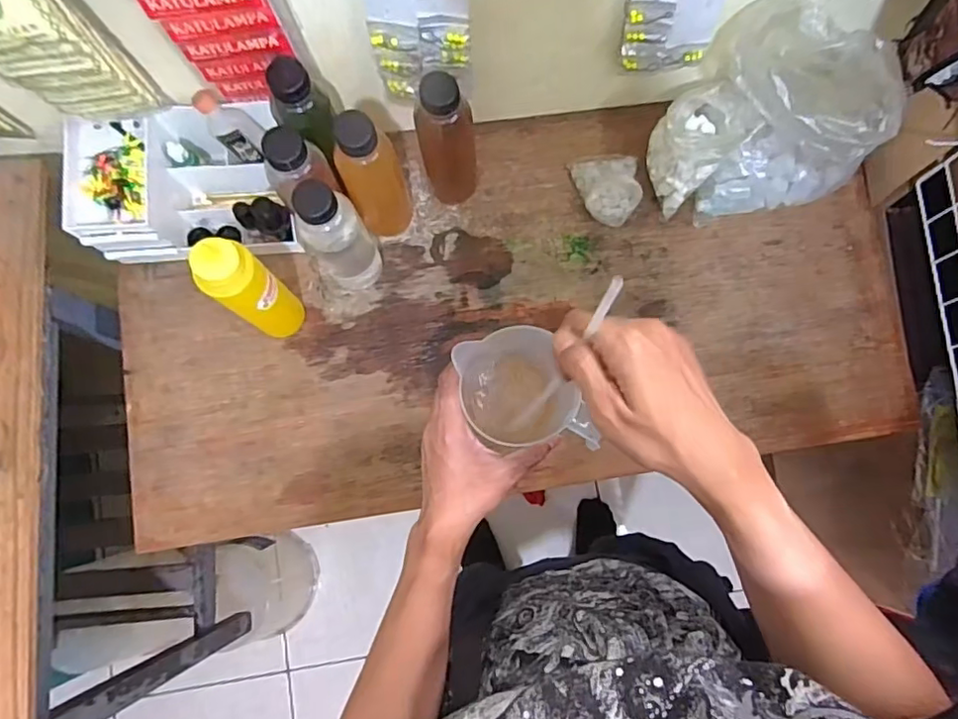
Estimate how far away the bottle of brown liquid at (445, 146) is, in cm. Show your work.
Edges: (433, 71), (459, 205)
Real size ≈ 16.0 cm
Size in pixels = √((459 − 433)² + (205 − 71)²) = 136 px
Focal length ≈ 590 px
Depth = focal length × real size / size in pixels = 590 × 16.0 / 136 = 69.4 cm
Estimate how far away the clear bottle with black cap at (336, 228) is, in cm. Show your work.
Edges: (298, 183), (369, 287)
Real size ≈ 14.3 cm
Size in pixels = √((369 − 298)² + (287 − 183)²) = 126 px
Depth = focal length × real size / size in pixels = 590 × 14.3 / 126 = 67.0 cm
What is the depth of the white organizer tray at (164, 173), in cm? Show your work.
Edges: (61, 224), (282, 201)
Real size ≈ 26.8 cm
Size in pixels = √((282 − 61)² + (224 − 201)²) = 222 px
Depth = focal length × real size / size in pixels = 590 × 26.8 / 222 = 71.2 cm
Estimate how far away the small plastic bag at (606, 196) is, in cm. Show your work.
Edges: (576, 192), (643, 192)
Real size ≈ 8.8 cm
Size in pixels = 643 − 576 = 67 px
Depth = focal length × real size / size in pixels = 590 × 8.8 / 67 = 77.5 cm
